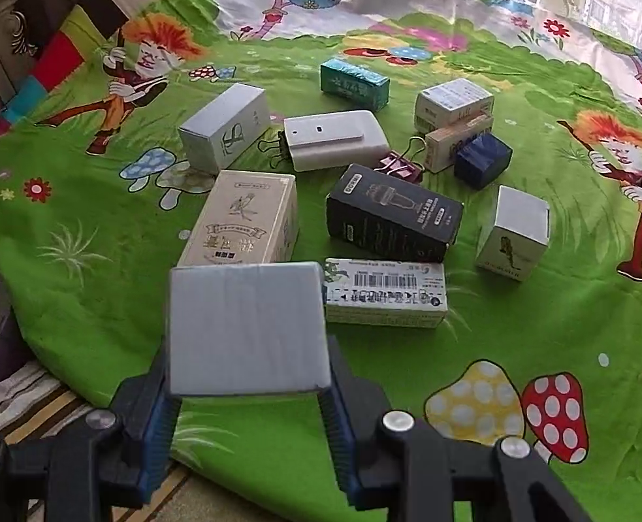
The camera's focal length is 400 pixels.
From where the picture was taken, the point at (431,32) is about 50 centimeters away.
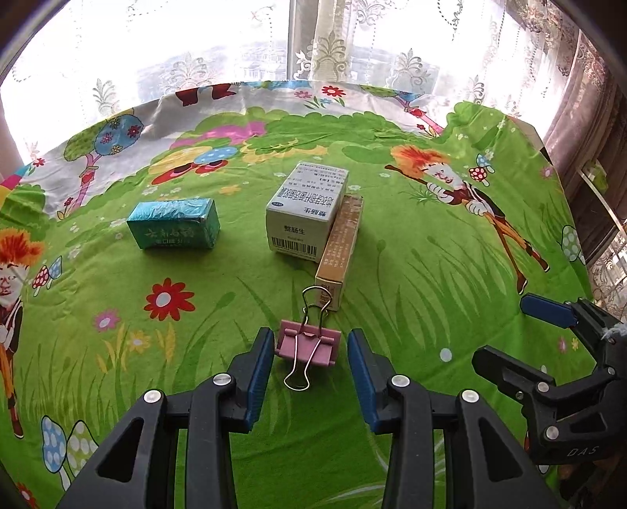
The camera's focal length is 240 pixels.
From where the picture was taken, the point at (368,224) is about 20 centimeters away.
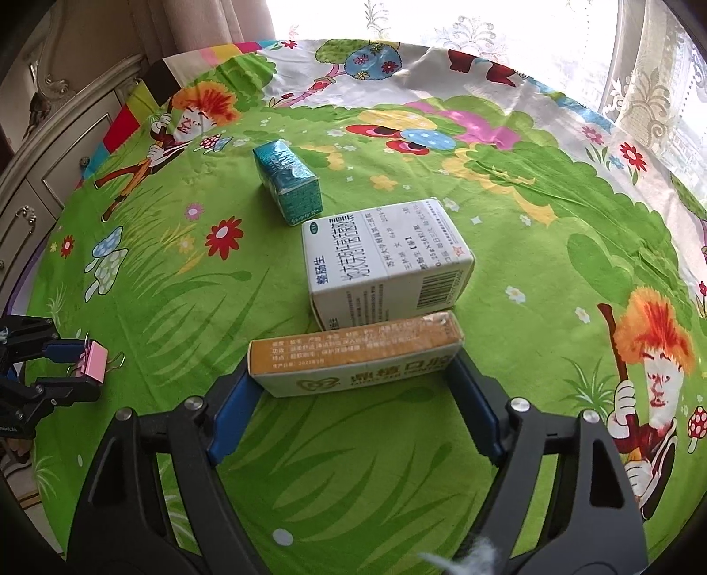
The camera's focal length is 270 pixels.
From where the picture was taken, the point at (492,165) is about 21 centimeters away.
